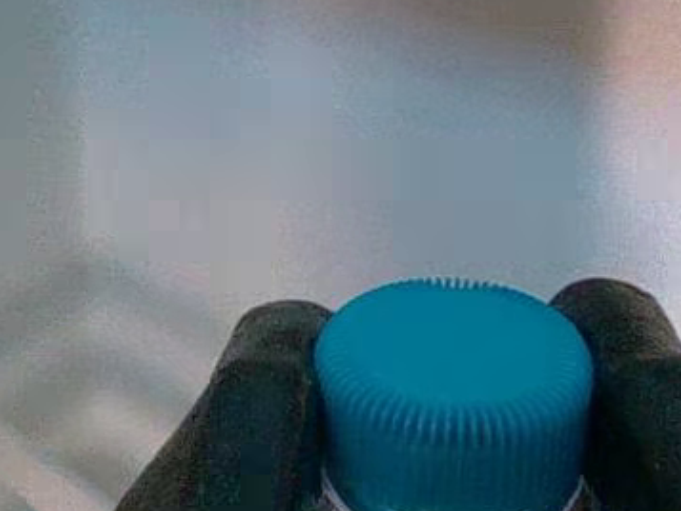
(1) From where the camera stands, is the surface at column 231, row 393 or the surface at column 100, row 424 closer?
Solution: Looks like the surface at column 231, row 393.
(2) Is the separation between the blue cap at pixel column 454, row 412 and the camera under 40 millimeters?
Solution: no
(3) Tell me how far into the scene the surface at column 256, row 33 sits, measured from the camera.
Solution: 231 millimeters or so.
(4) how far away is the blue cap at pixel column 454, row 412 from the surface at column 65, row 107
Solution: My estimate is 233 millimeters.
